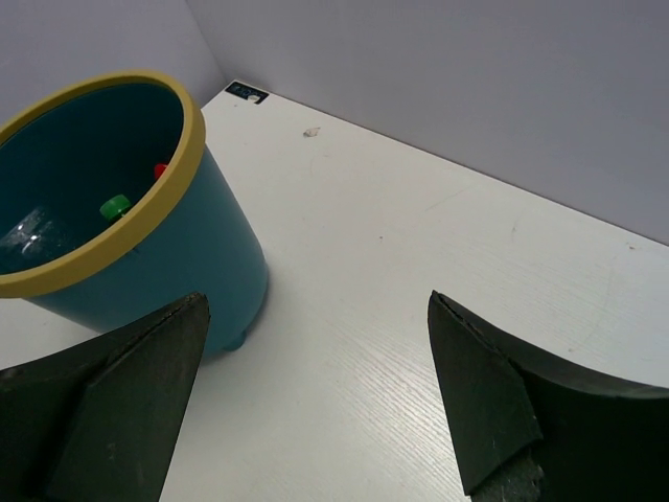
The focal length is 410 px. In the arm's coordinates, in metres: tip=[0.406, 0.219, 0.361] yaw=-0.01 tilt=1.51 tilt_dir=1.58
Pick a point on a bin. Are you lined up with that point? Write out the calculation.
Bin: at (157, 261)
Going straight down, the gripper lands at: (397, 461)
Error right in the picture ≈ -0.173 m
Error up in the picture ≈ 0.122 m
Picture right, in the arm's axes = (cos(yaw), sin(yaw)) = (cos(-0.01), sin(-0.01)) = (1.000, -0.010)
Picture up, in the arm's axes = (-sin(yaw), cos(yaw)) = (0.010, 1.000)
Move = error right × picture right + error up × picture up = -0.173 × (1.000, -0.010) + 0.122 × (0.010, 1.000) = (-0.172, 0.124) m
Goal = tip + move = (0.406, 0.219) + (-0.172, 0.124) = (0.234, 0.343) m
Length of the move = √((-0.172)² + 0.124²) = 0.212 m
Lined up (within 0.02 m)? 0.212 ≥ 0.02, so no
